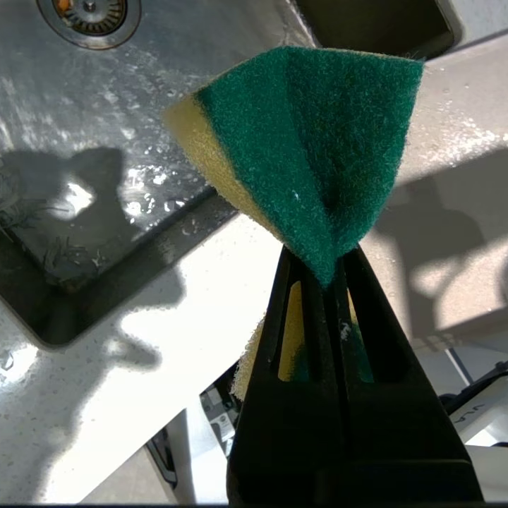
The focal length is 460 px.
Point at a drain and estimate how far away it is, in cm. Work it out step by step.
Location: (96, 23)
Edge pixels: (49, 24), (137, 24)
Apparent size = 137 - 49 = 88 px
Physical size ~ 8.7 cm
Distance from the camera = focal length * physical size / apparent size = 460 * 8.7 / 88 = 45.5 cm
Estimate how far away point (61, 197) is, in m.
0.459
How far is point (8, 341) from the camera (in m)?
0.332
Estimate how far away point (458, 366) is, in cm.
90.5
